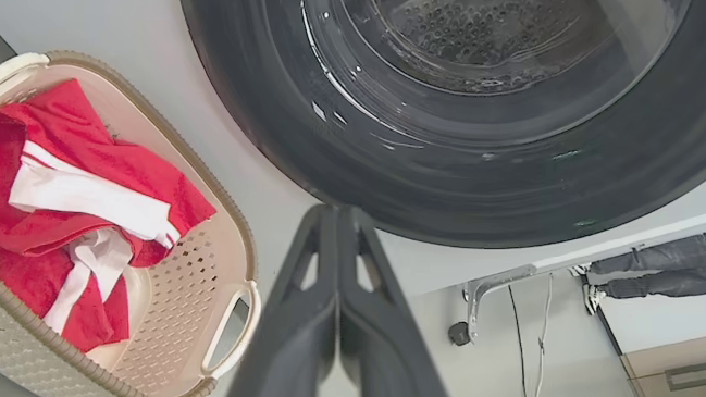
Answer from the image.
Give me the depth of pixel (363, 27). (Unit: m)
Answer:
Roughly 0.383 metres.
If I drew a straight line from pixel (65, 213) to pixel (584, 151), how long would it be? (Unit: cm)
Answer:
I'd say 35.0 centimetres.
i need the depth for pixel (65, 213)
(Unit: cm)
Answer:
It's roughly 35.6 centimetres from the lens.
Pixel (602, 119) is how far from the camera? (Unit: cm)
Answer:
Maybe 36.2 centimetres.
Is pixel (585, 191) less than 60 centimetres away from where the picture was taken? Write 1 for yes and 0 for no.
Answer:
1
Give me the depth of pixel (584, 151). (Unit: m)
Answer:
Close to 0.365 metres.
